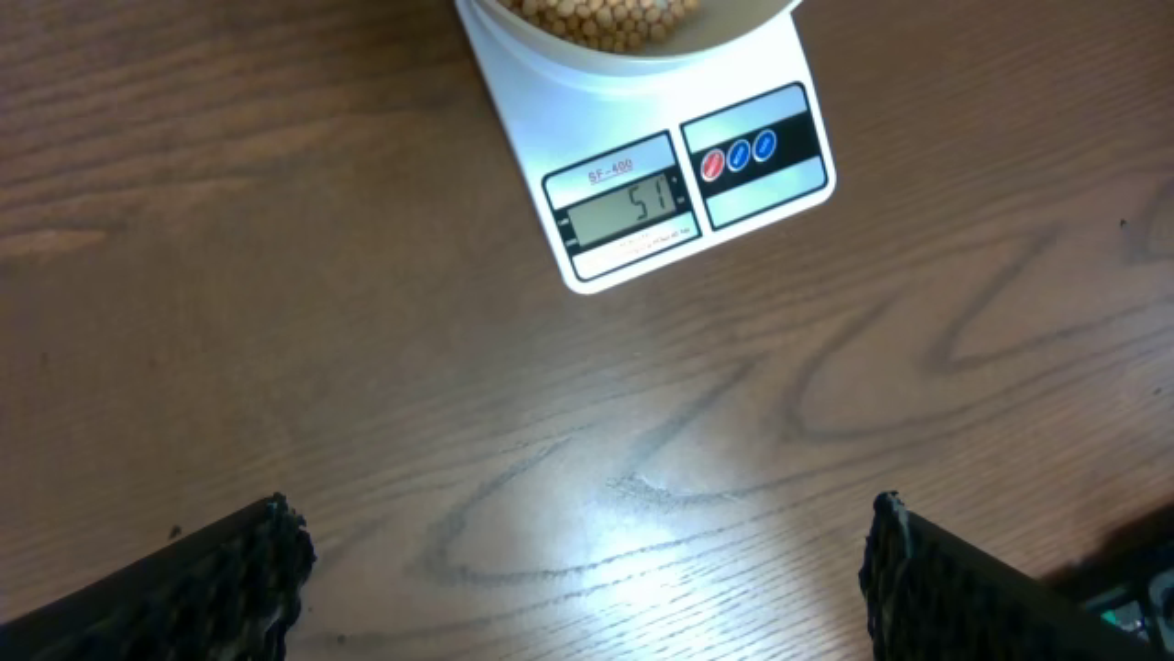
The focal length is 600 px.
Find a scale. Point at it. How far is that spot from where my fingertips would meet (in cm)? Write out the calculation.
Where the fingertips would meet: pixel (587, 541), depth ≈ 9.5 cm
Scale: pixel (674, 156), depth ≈ 29.1 cm
Ahead = object depth - fingertip depth = 29.1 - 9.5 = 19.6 cm
Right of the fingertips ≈ 4.0 cm
Down from the fingertips ≈ -11.8 cm
Distance = sqrt(ahead^2 + right^2 + down^2) = sqrt(19.6^2 + 4.0^2 + (-11.8)^2) = 23.2 cm
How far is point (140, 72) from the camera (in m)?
0.278
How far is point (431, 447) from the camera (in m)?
0.308
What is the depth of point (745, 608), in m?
0.336
